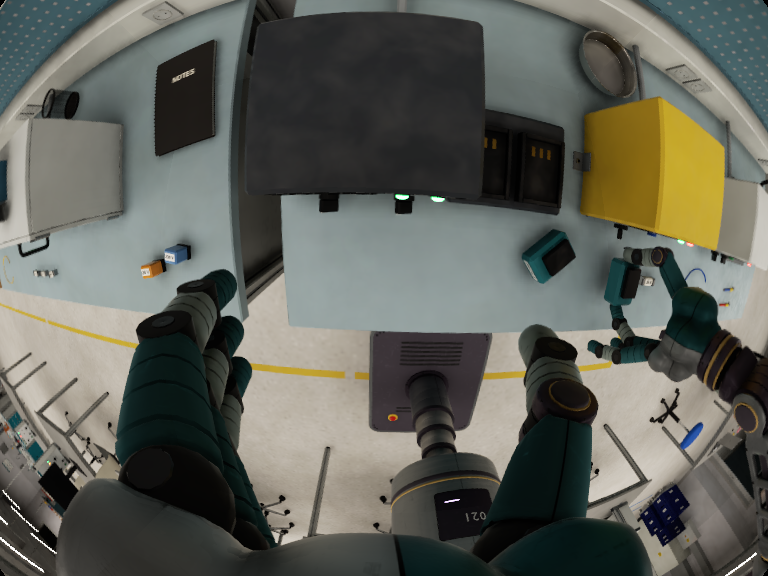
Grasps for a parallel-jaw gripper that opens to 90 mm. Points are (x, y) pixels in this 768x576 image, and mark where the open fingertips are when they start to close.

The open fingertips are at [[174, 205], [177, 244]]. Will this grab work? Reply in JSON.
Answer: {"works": false, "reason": "finger_hits_object"}

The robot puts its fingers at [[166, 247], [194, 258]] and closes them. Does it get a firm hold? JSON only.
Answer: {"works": true}

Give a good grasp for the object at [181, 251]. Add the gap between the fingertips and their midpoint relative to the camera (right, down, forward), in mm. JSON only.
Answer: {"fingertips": [[179, 267], [181, 237]], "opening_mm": 63, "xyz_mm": [-393, -68, 454]}

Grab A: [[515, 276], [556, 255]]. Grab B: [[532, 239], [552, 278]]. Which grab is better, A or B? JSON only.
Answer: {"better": "B", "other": "finger_hits_object"}

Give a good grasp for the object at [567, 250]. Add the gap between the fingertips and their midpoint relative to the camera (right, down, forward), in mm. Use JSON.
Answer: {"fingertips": [[525, 245], [546, 284]], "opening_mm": 89, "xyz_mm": [270, -40, 457]}

